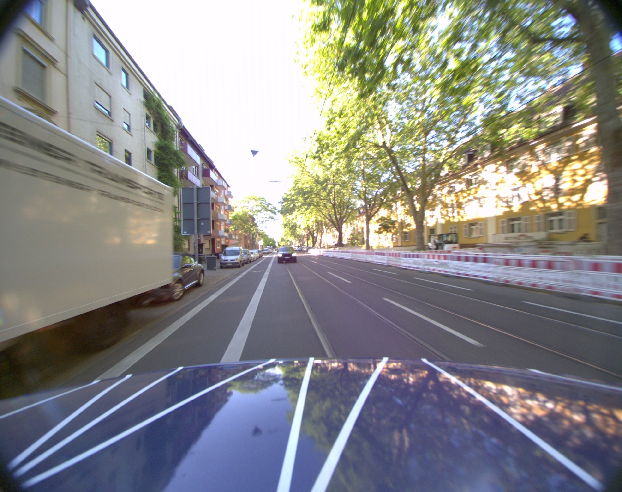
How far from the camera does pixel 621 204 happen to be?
712 cm

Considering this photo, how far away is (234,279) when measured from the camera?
11979 millimetres

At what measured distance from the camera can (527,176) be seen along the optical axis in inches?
789

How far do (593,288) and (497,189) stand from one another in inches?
821

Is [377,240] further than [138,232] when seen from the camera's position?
Yes

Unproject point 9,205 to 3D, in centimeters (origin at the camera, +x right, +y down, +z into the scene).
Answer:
(-308, -43, 222)

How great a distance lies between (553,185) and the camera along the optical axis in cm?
1815

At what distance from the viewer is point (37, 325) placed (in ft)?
8.12

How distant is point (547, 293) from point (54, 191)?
11.0 metres

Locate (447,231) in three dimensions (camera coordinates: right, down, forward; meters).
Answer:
(18.45, -2.28, 29.73)

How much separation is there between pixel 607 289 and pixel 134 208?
40.1 feet

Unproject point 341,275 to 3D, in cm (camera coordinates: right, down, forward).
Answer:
(169, 156, 1274)

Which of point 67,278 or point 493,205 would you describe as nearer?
point 67,278

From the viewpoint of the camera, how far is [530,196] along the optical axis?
65.0 feet

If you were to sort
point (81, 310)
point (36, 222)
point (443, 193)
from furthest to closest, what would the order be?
point (443, 193) > point (81, 310) > point (36, 222)

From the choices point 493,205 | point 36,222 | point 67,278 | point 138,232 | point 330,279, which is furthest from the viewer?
point 493,205

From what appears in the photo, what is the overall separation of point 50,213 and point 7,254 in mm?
636

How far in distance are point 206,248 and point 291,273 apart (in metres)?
22.8

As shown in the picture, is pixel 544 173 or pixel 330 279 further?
pixel 544 173

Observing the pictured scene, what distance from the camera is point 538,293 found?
6.68 m

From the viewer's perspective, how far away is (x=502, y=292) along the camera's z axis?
7.69m

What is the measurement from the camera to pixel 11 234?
2239mm

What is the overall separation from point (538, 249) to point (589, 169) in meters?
12.9
